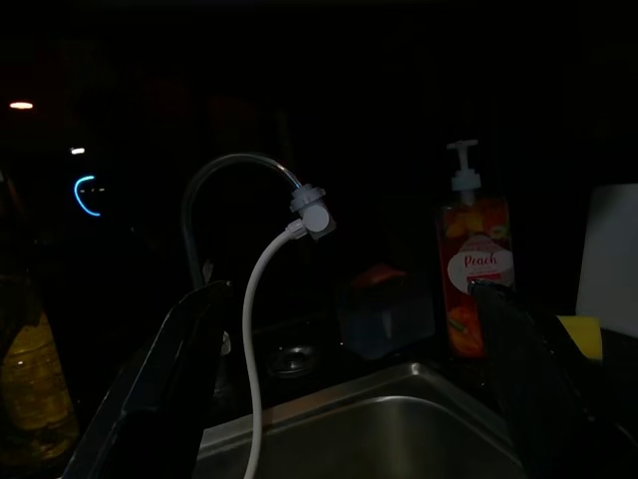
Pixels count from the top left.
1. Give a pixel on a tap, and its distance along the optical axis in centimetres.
<186, 214>, 47.2 centimetres
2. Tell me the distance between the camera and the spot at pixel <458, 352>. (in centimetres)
It's roughly 51.1 centimetres from the lens.
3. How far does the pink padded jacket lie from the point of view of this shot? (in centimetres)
I don't see the pink padded jacket anywhere in the frame.
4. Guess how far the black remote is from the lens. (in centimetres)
I'd need a view that shows the black remote, and this one doesn't.
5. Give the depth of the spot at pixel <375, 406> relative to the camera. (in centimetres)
Approximately 50.3 centimetres.
